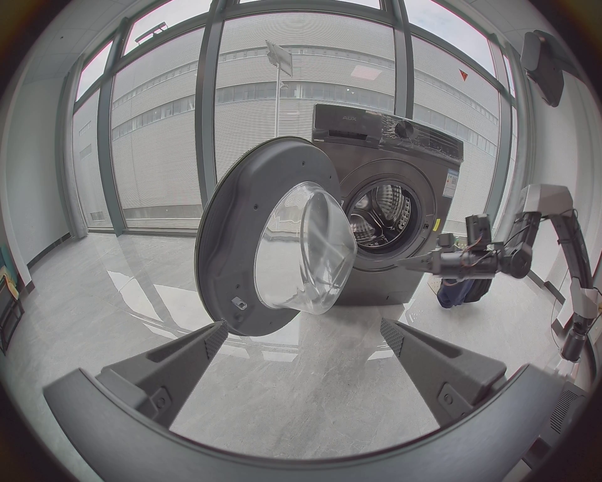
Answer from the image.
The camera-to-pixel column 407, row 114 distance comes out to 83.7 centimetres.
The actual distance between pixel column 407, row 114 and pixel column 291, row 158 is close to 122.9 centimetres.
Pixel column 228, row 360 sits 50.6 centimetres from the camera.
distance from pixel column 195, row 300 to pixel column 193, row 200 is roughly 94.4 centimetres
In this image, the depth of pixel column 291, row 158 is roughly 24.7 centimetres.
